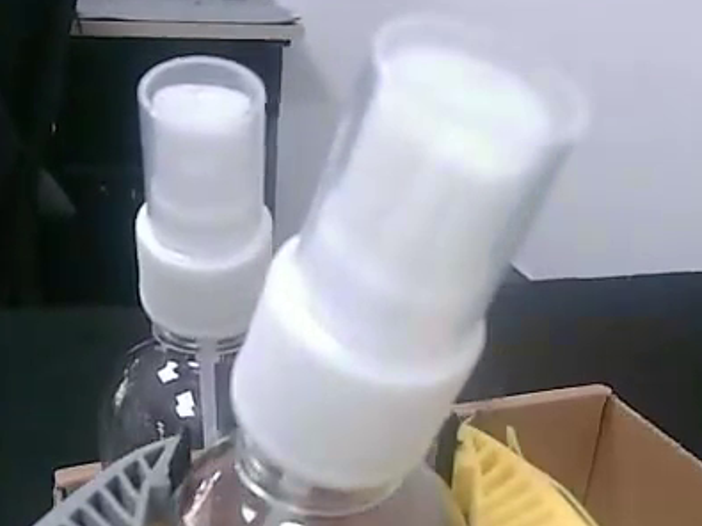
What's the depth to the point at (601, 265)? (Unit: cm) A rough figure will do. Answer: 115 cm
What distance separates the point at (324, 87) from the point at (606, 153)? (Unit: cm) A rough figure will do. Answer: 86 cm
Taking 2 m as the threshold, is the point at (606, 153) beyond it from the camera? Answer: no
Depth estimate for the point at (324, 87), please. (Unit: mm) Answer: 1846 mm
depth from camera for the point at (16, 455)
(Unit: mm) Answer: 275 mm
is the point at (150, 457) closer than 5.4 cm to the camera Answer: no
